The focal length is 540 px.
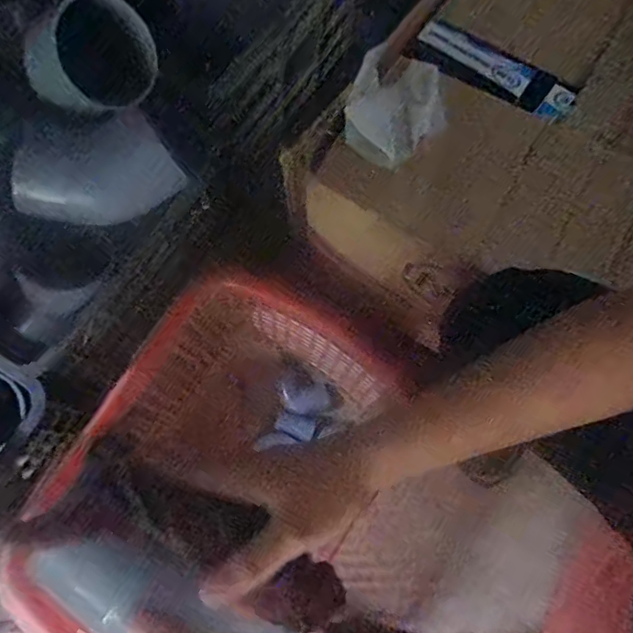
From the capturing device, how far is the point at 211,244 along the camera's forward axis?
64.5 centimetres

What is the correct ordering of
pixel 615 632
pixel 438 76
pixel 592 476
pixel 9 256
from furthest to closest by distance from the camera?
pixel 615 632
pixel 438 76
pixel 9 256
pixel 592 476

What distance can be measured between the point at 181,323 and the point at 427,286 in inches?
12.23

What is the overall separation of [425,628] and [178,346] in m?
0.541

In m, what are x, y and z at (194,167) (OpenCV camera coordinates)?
(-0.136, -0.166, 0.603)

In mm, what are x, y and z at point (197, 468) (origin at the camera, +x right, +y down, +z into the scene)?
(-174, 221, 792)

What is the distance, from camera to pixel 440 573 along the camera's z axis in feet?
2.710

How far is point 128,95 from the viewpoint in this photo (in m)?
0.534

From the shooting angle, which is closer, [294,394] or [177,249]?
[177,249]

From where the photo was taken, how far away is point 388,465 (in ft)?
2.835

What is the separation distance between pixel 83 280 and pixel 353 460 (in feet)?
1.573

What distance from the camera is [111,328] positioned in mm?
632

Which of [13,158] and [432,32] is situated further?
[432,32]

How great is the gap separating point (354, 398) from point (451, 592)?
0.324 m

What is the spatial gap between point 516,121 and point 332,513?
0.593 meters

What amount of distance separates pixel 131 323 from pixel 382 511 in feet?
1.580

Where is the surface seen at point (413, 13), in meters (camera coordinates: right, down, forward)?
(0.122, -0.381, 0.682)

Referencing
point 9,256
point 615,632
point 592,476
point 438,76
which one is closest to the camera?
point 592,476

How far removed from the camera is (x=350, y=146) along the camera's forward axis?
0.598m

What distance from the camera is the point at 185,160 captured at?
0.592 metres

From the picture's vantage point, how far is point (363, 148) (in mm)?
600

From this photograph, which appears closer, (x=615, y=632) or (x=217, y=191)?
(x=217, y=191)

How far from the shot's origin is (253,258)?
66.6 cm
